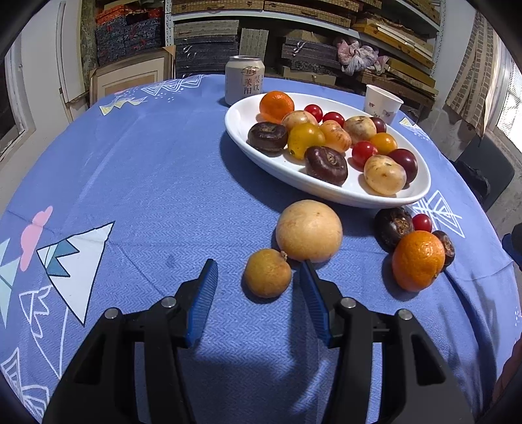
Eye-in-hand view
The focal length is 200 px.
> Say which is nearer to the lens: the orange tangerine at pixel 418,260 or the white oval plate at pixel 248,121.
orange tangerine
> Of the two, the red cherry tomato at pixel 422,222 and the small orange-brown fruit at pixel 268,273, which one is farther back?
red cherry tomato
> How much is the width of the small orange-brown fruit at pixel 268,273 (cm)? Number only.
2.7
> How far apart are the white oval plate at pixel 248,121 and the large pale round fruit at pixel 309,235 in real space, point to point (cm)? Number only.
17.9
> How far apart, point to point, are the small orange-brown fruit at pixel 268,273 and the red cherry tomato at pixel 422,222 (cm)? Number only.
15.7
